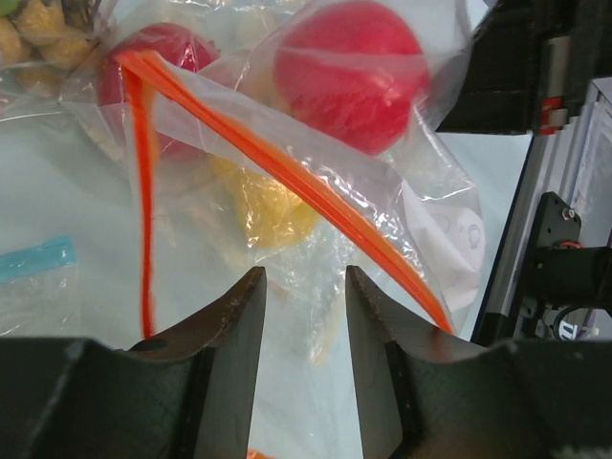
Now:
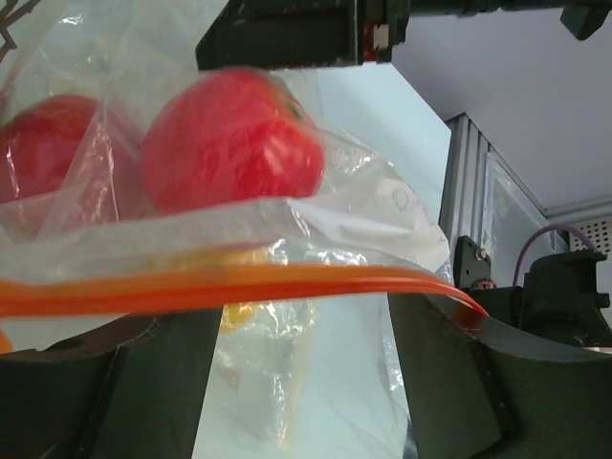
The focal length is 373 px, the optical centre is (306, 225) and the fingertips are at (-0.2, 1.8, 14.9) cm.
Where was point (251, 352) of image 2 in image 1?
[299, 277]
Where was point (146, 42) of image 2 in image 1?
out of view
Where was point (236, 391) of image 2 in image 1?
[283, 307]
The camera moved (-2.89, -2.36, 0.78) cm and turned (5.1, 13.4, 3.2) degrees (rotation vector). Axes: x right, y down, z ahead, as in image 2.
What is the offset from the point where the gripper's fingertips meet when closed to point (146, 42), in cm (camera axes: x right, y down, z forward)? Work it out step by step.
Match in image 1: out of view, so can't triangulate
Estimated depth ≈ 25.9 cm
Right of the camera = (x - centre x) * depth / focal length = (146 - 306) * 25.9 / 373 = -11.1 cm
Down from the camera = (y - centre y) * depth / focal length = (42 - 225) * 25.9 / 373 = -12.7 cm
From the fingertips = (right, down, depth) - fingertips = (-11.1, -12.7, 25.9) - (-0.2, 1.8, 14.9) = (-10.9, -14.5, 11.0) cm
Between the fingers? no
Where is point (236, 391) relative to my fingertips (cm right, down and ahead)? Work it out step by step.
Match in image 1: (283, 307)
Lens distortion: small
Corrected for the turn = (283, 307) rotated by (-5.1, -13.4, -3.2) degrees = (197, 351)
Shift in y = 351 - 391 = -40 px
Pixels from centre = 351 - 225 = 126 px
Depth = (focal length * move down - pixels from centre * move ahead) / shift = (373 * (-2.36) - 126 * 0.78) / (-40) = (-880.28 - 98.28) / (-40) = -978.56 / (-40) = 24.5 cm
Right of the camera = (x - centre x) * depth / focal length = (236 - 306) * 24.5 / 373 = -4.6 cm
Down from the camera = (y - centre y) * depth / focal length = (391 - 225) * 24.5 / 373 = 10.9 cm
From the fingertips = (right, down, depth) - fingertips = (-4.6, 10.9, 24.5) - (-0.2, 1.8, 14.9) = (-4.4, 9.1, 9.6) cm
Between the fingers? no
